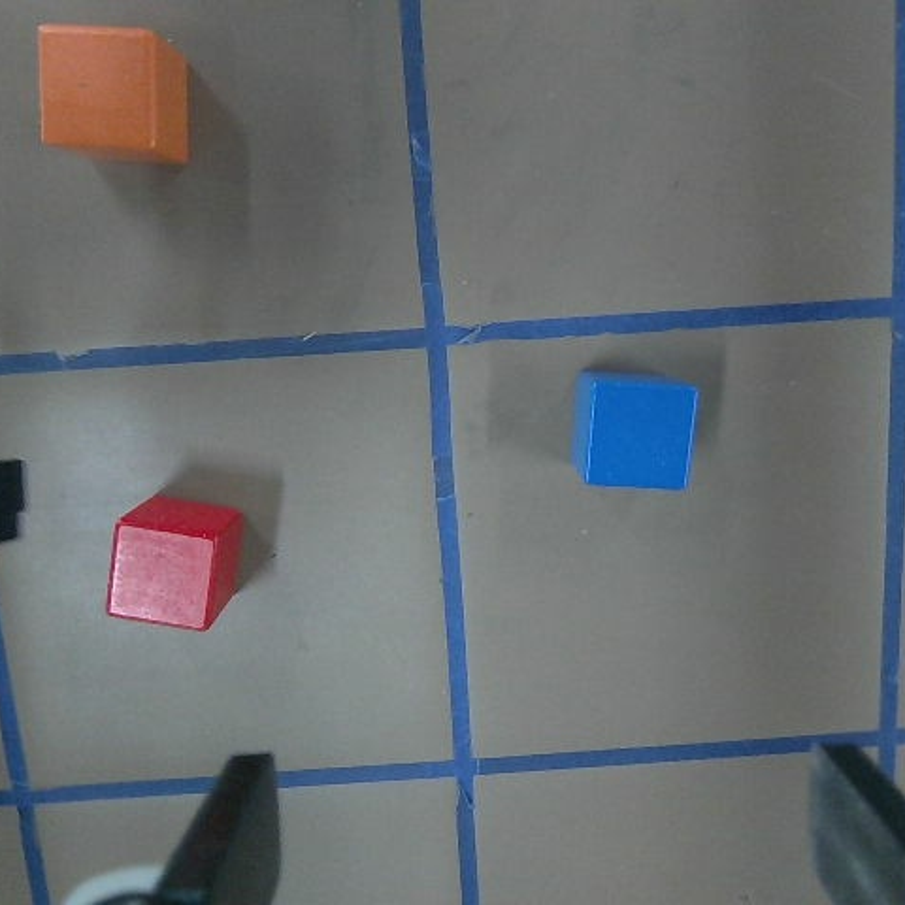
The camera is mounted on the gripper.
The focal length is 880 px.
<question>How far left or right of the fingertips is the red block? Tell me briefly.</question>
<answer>It comes to 15.3 centimetres left.</answer>
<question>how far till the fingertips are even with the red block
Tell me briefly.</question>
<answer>Something like 25.0 centimetres.</answer>
